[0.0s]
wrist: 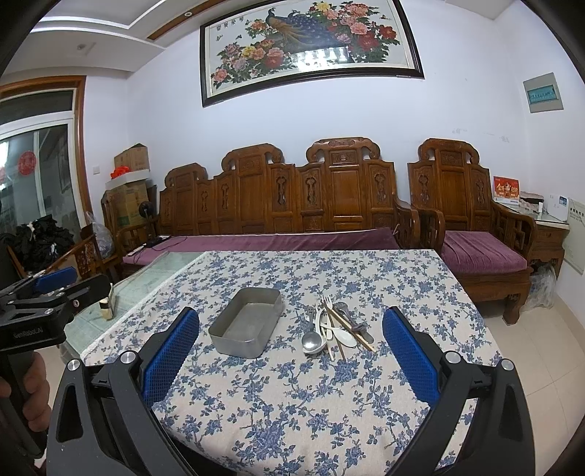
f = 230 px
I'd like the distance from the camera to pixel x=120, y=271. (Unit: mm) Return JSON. {"value_mm": 1612}
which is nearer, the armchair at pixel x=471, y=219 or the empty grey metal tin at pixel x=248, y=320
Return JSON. {"value": "empty grey metal tin"}
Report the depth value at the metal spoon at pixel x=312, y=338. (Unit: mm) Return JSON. {"value_mm": 464}
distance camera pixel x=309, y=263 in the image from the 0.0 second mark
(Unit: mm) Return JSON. {"value_mm": 846}
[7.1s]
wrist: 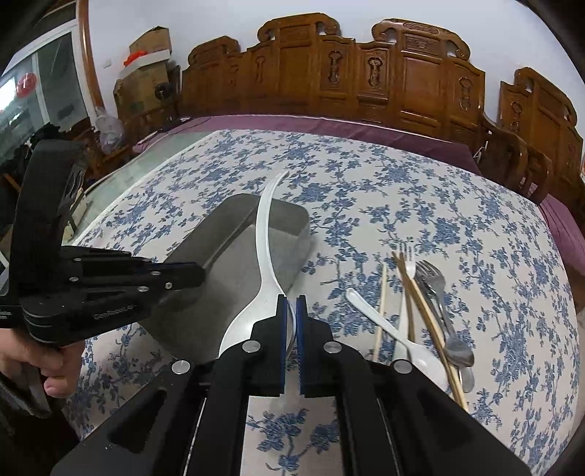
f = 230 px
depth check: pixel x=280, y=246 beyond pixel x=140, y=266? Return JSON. {"value": true}
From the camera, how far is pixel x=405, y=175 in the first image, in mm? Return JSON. {"value_mm": 1392}
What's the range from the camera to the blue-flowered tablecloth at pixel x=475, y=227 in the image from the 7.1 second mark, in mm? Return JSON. {"value_mm": 291}
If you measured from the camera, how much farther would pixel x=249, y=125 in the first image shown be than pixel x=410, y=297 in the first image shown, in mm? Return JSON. {"value_mm": 1016}
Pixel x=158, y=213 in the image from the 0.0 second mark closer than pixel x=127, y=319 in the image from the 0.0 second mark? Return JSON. {"value": false}
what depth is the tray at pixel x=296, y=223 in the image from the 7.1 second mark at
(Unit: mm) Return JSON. {"value_mm": 285}
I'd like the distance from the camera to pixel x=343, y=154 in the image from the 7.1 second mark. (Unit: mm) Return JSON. {"value_mm": 476}
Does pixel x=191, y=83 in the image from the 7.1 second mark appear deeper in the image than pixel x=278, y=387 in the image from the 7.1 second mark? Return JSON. {"value": true}
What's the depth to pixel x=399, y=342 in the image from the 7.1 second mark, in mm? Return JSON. {"value_mm": 188}
